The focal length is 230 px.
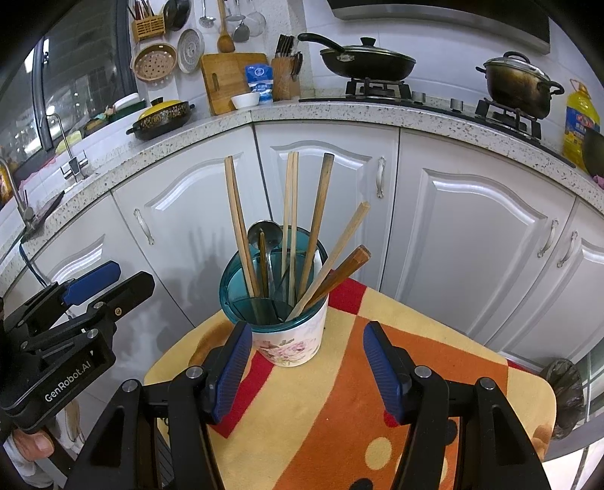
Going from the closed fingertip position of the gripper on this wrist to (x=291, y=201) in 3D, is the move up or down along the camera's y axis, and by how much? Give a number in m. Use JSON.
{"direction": "up", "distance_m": 0.110}

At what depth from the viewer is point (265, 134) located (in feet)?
2.051

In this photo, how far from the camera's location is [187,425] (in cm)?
4.9

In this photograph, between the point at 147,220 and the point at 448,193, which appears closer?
the point at 448,193

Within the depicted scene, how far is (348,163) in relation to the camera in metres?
0.541

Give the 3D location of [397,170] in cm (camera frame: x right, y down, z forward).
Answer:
(21.8, -22.9, 48.0)

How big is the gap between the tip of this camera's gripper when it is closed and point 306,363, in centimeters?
18.7

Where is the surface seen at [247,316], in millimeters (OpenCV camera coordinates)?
(-63, 54, 250)

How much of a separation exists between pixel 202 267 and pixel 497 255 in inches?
33.02

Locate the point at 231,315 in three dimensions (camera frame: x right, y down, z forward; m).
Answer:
(-0.073, 0.048, 0.220)

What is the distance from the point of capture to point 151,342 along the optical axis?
1.937ft

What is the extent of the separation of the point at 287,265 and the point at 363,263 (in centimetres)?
14.5

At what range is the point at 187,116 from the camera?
688 millimetres

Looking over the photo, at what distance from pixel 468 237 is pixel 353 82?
636 mm

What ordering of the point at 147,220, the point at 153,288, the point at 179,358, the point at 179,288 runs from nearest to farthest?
the point at 153,288 → the point at 179,358 → the point at 147,220 → the point at 179,288

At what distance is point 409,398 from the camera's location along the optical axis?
0.065 meters

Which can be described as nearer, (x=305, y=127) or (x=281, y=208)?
(x=305, y=127)

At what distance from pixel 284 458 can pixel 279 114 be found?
71.0 centimetres

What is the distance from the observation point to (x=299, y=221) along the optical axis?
805 mm

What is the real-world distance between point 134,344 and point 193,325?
0.764 ft

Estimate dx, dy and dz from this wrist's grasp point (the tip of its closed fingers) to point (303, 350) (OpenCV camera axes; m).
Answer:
(-0.002, 0.059, 0.127)

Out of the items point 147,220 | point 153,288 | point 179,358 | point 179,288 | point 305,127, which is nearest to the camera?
point 153,288

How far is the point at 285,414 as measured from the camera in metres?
0.242

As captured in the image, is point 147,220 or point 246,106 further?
point 246,106

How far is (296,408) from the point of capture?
24.7 centimetres

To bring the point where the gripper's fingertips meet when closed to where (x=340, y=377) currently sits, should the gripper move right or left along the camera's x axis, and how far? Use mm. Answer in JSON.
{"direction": "right", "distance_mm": 45}

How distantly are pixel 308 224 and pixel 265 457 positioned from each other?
69.0 cm
